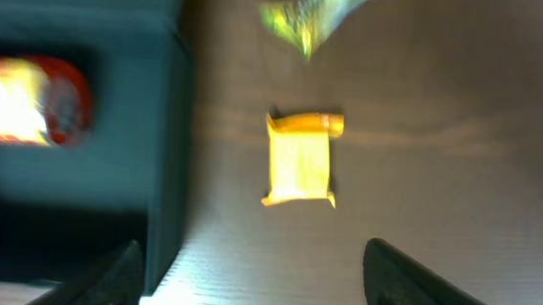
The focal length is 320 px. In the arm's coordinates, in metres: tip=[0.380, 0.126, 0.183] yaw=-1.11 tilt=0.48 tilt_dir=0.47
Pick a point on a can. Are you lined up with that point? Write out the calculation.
Can: at (15, 100)
Spot straight below the gripper: (250, 197)
Gap right in the picture ≈ -0.162 m
Gap up in the picture ≈ 0.072 m
Picture right, in the arm's axes = (cos(yaw), sin(yaw)) = (cos(-1.11), sin(-1.11)) = (0.445, -0.896)
Picture up, in the arm's axes = (-sin(yaw), cos(yaw)) = (0.896, 0.445)
Move = gap right * picture right + gap up * picture up = -0.162 * (0.445, -0.896) + 0.072 * (0.896, 0.445) = (-0.008, 0.177) m
New position = tip + move = (0.380, 0.126) + (-0.008, 0.177) = (0.372, 0.303) m
Distance to move = sqrt((-0.008)^2 + 0.177^2) = 0.177 m
Lined up (within 0.02 m)? 0.177 >= 0.02, so no
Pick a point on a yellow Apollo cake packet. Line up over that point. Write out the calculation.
Yellow Apollo cake packet: at (302, 134)
Spot straight below the gripper: (250, 197)
Gap right in the picture ≈ 0.042 m
Gap up in the picture ≈ 0.056 m
Picture right, in the arm's axes = (cos(yaw), sin(yaw)) = (cos(-1.11), sin(-1.11)) = (0.445, -0.896)
Picture up, in the arm's axes = (-sin(yaw), cos(yaw)) = (0.896, 0.445)
Move = gap right * picture right + gap up * picture up = 0.042 * (0.445, -0.896) + 0.056 * (0.896, 0.445) = (0.069, -0.013) m
New position = tip + move = (0.380, 0.126) + (0.069, -0.013) = (0.449, 0.113) m
Distance to move = sqrt(0.069^2 + (-0.013)^2) = 0.070 m
Lined up before the move (within 0.02 m)? 0.070 >= 0.02, so no
